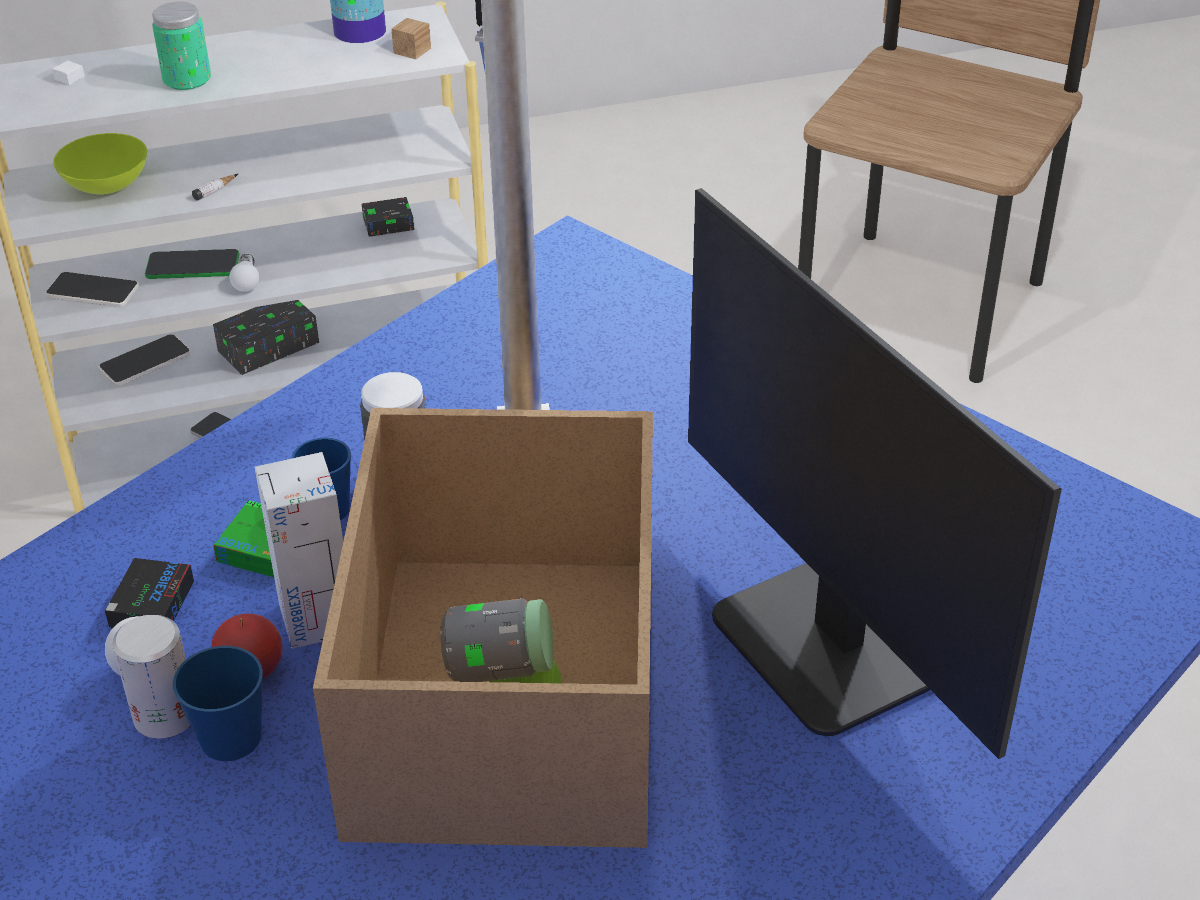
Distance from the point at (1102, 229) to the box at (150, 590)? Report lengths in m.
2.63
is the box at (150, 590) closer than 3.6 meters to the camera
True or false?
true
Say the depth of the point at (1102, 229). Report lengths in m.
3.91
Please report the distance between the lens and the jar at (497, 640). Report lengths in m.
1.71
